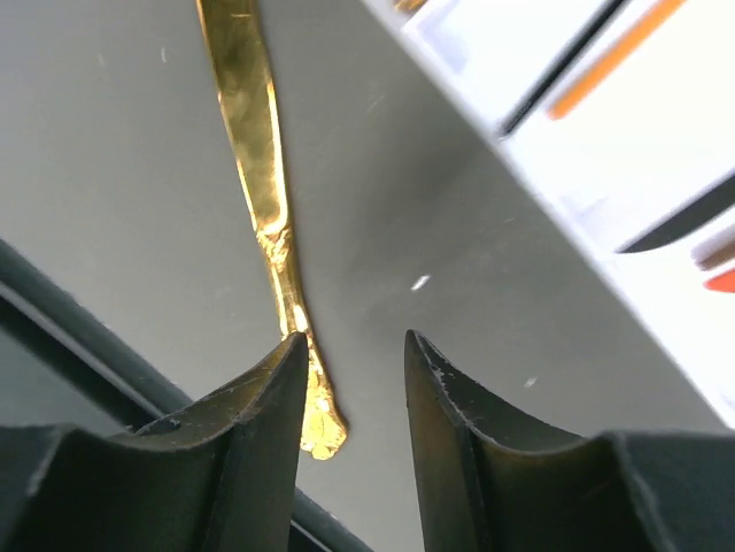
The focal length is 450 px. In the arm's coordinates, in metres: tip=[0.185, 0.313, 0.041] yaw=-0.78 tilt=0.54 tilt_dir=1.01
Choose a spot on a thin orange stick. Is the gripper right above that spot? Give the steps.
Thin orange stick: pixel (565, 102)
Spot straight below the gripper: (367, 304)
Offset right in the picture ~ 0.061 m
Offset up in the picture ~ 0.075 m
Picture right, in the arm's axes = (cos(yaw), sin(yaw)) = (cos(-0.78), sin(-0.78)) = (0.711, -0.703)
Picture up, in the arm's axes = (-sin(yaw), cos(yaw)) = (0.703, 0.711)
Move = offset right * picture right + offset up * picture up = 0.061 * (0.711, -0.703) + 0.075 * (0.703, 0.711) = (0.096, 0.010) m
Target = tip + move = (0.185, 0.313) + (0.096, 0.010) = (0.281, 0.323) m
Distance to move = sqrt(0.096**2 + 0.010**2) = 0.097 m
Lined up (within 0.02 m)? 0.097 >= 0.02, so no
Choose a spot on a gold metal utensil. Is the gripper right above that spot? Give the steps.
Gold metal utensil: pixel (231, 23)
Spot straight below the gripper: (367, 304)
Offset right in the picture ~ -0.046 m
Offset up in the picture ~ 0.098 m
Picture right, in the arm's axes = (cos(yaw), sin(yaw)) = (cos(-0.78), sin(-0.78)) = (0.711, -0.703)
Picture up, in the arm's axes = (-sin(yaw), cos(yaw)) = (0.703, 0.711)
Move = offset right * picture right + offset up * picture up = -0.046 * (0.711, -0.703) + 0.098 * (0.703, 0.711) = (0.036, 0.102) m
Target = tip + move = (0.185, 0.313) + (0.036, 0.102) = (0.221, 0.415) m
Distance to move = sqrt(0.036**2 + 0.102**2) = 0.108 m
Lined up (within 0.02 m)? 0.108 >= 0.02, so no
